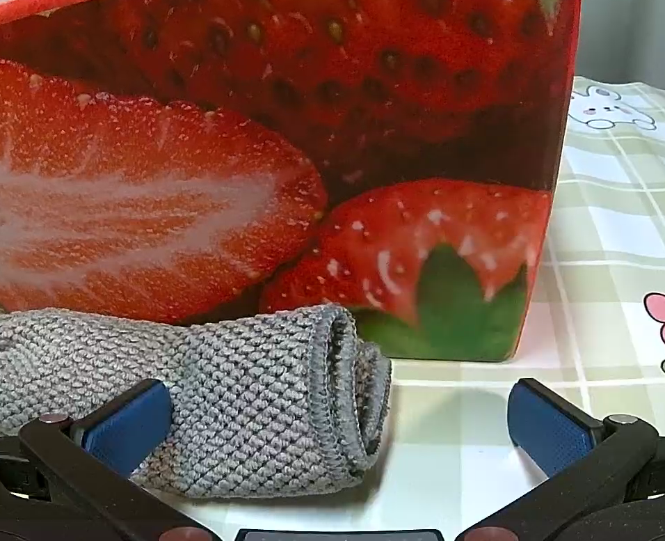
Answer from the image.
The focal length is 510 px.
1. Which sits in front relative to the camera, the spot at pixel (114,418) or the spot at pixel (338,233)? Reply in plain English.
Closer: the spot at pixel (114,418)
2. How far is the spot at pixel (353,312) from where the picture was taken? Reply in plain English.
Somewhere near 6.3 inches.
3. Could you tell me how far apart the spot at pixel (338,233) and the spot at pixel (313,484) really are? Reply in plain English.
About 2.6 inches.
